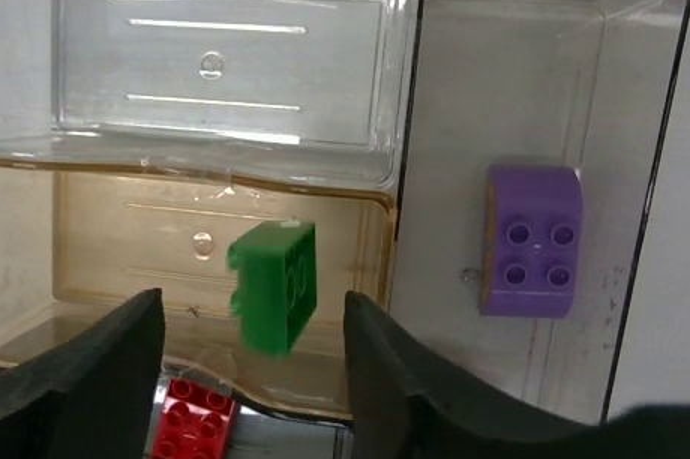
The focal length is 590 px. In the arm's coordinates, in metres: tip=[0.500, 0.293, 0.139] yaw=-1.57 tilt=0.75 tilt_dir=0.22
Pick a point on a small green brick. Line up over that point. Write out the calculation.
Small green brick: pixel (272, 260)
Where the gripper would land: (271, 282)
Gap right in the image ≈ 0.000 m
Gap up in the image ≈ 0.007 m
Image right, in the arm's axes = (cos(yaw), sin(yaw)) = (cos(-1.57), sin(-1.57)) = (0.001, -1.000)
Image up, in the arm's axes = (-sin(yaw), cos(yaw)) = (1.000, 0.001)
Move = gap right × image right + gap up × image up = 0.000 × (0.001, -1.000) + 0.007 × (1.000, 0.001) = (0.007, 0.000) m
New position = tip + move = (0.500, 0.293) + (0.007, 0.000) = (0.507, 0.293) m
Length of the move = √(0.007² + 0.000²) = 0.007 m
Lined up before the move (within 0.02 m)? 0.007 < 0.02, so yes
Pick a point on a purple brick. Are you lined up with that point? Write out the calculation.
Purple brick: pixel (536, 207)
Where the gripper would land: (271, 282)
Gap right in the image ≈ 0.088 m
Gap up in the image ≈ 0.017 m
Image right, in the arm's axes = (cos(yaw), sin(yaw)) = (cos(-1.57), sin(-1.57)) = (0.001, -1.000)
Image up, in the arm's axes = (-sin(yaw), cos(yaw)) = (1.000, 0.001)
Move = gap right × image right + gap up × image up = 0.088 × (0.001, -1.000) + 0.017 × (1.000, 0.001) = (0.017, -0.088) m
New position = tip + move = (0.500, 0.293) + (0.017, -0.088) = (0.517, 0.205) m
Length of the move = √(0.017² + (-0.088)²) = 0.090 m
Lined up (within 0.02 m)? 0.090 ≥ 0.02, so no
